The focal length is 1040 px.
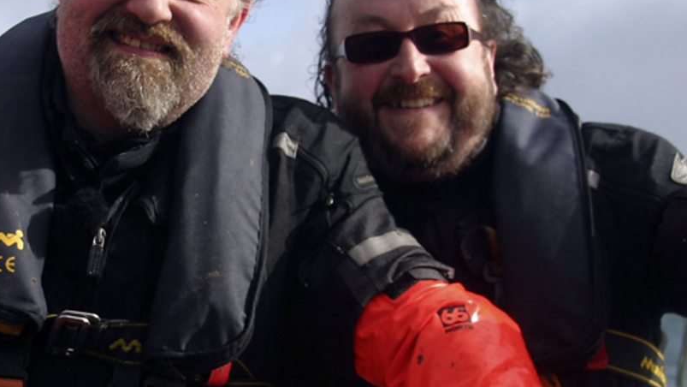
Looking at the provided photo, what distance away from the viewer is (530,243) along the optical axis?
88.6 inches

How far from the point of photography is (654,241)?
2.36 metres

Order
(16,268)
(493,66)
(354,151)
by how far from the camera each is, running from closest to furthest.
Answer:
(16,268) < (354,151) < (493,66)

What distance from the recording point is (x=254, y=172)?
205 cm

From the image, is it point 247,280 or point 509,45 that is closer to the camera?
point 247,280

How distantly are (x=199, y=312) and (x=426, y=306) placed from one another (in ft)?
1.35

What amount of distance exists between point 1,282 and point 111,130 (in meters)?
0.42

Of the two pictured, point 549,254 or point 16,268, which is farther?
point 549,254

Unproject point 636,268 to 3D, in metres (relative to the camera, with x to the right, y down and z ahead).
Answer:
(0.65, 0.16, 2.38)

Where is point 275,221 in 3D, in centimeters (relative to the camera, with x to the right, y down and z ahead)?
(-14, 6, 209)

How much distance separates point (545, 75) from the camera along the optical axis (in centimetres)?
289

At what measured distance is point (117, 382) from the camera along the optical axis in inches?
72.6

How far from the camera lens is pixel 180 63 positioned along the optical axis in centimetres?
199

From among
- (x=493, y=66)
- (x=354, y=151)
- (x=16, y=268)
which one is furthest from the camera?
(x=493, y=66)

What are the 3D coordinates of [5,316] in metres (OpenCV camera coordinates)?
(-0.57, 0.21, 1.75)

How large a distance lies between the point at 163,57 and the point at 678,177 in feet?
3.89

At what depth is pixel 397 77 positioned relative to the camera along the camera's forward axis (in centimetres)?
247

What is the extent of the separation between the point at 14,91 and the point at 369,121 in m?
0.89

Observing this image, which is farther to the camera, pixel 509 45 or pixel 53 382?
pixel 509 45

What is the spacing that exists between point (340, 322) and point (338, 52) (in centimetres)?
84

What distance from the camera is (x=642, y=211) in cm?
238

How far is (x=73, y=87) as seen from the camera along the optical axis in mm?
2012

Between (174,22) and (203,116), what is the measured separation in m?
0.21
